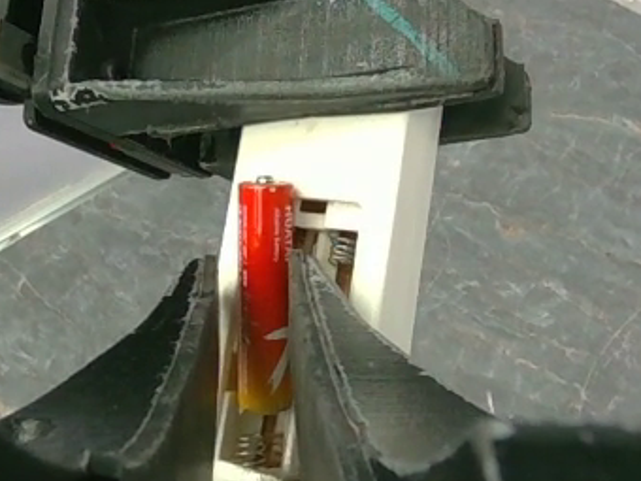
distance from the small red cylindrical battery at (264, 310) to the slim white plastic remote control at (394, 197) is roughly 3cm
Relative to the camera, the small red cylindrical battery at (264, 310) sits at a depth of 15cm.
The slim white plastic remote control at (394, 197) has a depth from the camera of 15cm.
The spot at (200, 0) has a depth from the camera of 16cm.
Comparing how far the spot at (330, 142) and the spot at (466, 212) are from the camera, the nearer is the spot at (330, 142).
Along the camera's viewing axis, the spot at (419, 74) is 14cm out.
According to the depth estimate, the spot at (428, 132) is 15cm from the camera.
